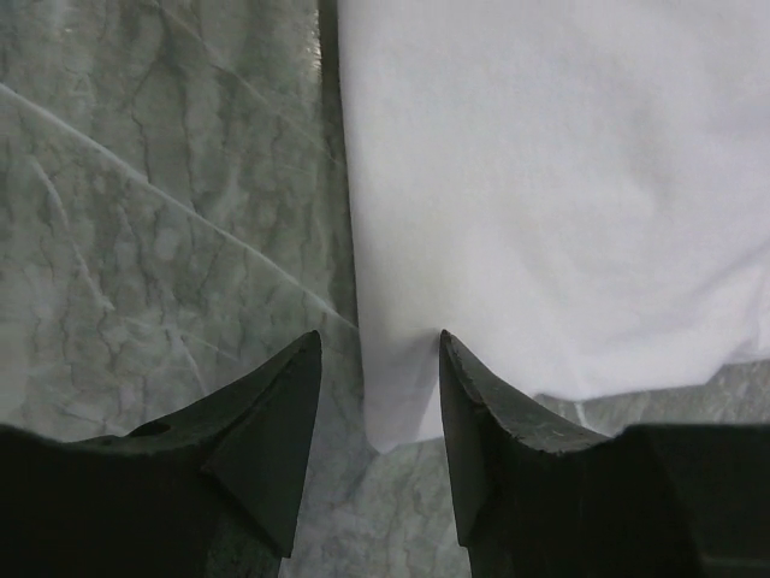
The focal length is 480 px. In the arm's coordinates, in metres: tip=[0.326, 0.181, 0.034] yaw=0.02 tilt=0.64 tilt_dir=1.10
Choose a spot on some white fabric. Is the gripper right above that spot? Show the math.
White fabric: pixel (560, 157)
Spot straight below the gripper: (360, 321)
Offset right in the picture ≈ 0.072 m
Offset up in the picture ≈ 0.056 m
Picture right, in the arm's axes = (cos(yaw), sin(yaw)) = (cos(0.02), sin(0.02)) = (1.000, 0.020)
Picture up, in the arm's axes = (-sin(yaw), cos(yaw)) = (-0.020, 1.000)
Move = offset right * picture right + offset up * picture up = 0.072 * (1.000, 0.020) + 0.056 * (-0.020, 1.000) = (0.071, 0.057) m
Goal = tip + move = (0.326, 0.181) + (0.071, 0.057) = (0.397, 0.238) m
Distance to move = sqrt(0.071^2 + 0.057^2) = 0.091 m
Lined up (within 0.02 m)? 0.091 >= 0.02, so no
